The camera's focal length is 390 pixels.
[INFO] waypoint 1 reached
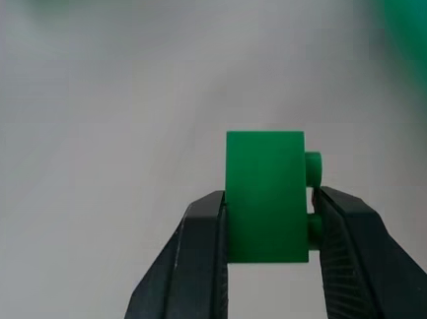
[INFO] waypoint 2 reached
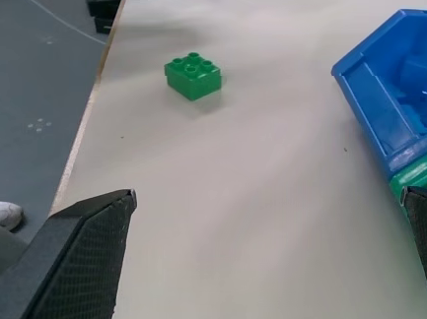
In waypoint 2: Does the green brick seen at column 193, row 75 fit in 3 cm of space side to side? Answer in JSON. {"result": false}
